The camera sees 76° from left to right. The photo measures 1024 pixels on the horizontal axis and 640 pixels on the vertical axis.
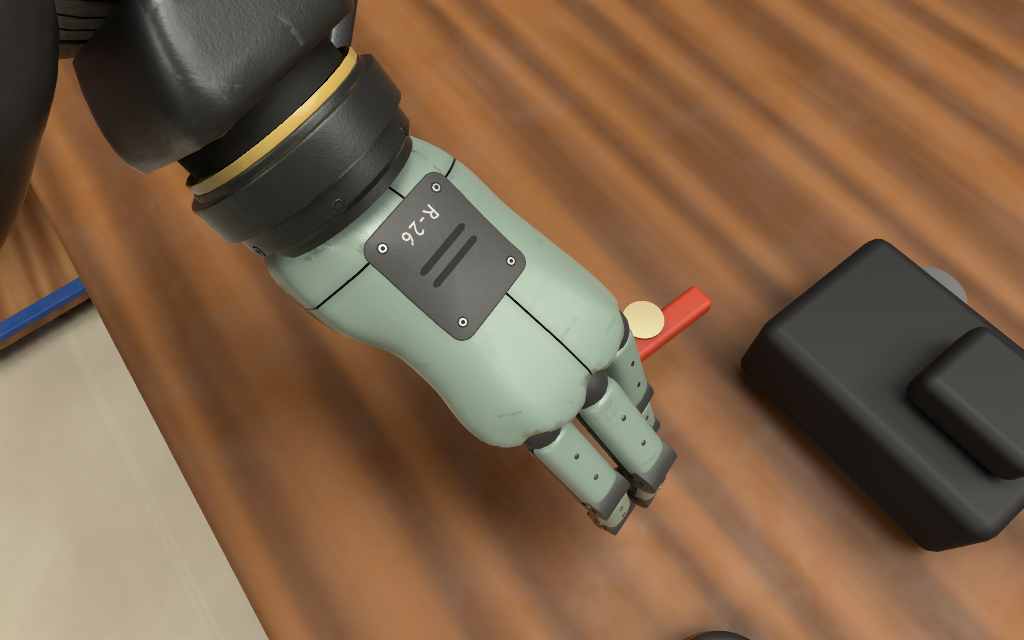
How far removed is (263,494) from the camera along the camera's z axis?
349 mm

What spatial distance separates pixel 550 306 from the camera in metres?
0.200

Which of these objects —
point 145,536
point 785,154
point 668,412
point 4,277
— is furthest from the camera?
point 4,277

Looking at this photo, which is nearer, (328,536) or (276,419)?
(328,536)

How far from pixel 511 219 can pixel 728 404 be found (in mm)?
210

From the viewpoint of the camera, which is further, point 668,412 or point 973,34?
point 973,34

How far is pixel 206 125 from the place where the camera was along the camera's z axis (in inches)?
5.57

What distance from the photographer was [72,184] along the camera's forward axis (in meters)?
0.451

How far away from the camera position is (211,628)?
1.043 m

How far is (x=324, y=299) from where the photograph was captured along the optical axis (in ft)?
0.603

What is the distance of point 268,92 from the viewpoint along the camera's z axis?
0.505ft

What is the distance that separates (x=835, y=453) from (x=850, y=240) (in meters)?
0.143

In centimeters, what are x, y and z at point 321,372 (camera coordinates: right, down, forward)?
(-11.1, 3.1, 37.9)

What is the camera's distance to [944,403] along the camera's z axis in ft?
0.910

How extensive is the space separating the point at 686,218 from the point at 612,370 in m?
0.216

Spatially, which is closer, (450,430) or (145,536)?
(450,430)

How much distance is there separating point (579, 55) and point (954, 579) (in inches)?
15.57

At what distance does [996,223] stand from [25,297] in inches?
58.04

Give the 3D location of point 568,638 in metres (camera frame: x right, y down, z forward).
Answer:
(0.027, 0.152, 0.311)

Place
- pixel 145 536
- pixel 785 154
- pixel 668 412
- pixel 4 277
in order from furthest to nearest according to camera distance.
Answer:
1. pixel 4 277
2. pixel 145 536
3. pixel 785 154
4. pixel 668 412

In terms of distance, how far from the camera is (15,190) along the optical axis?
0.127 meters

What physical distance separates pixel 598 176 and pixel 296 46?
29.9 centimetres

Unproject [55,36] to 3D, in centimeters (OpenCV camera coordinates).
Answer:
(-8.6, -5.4, 12.3)
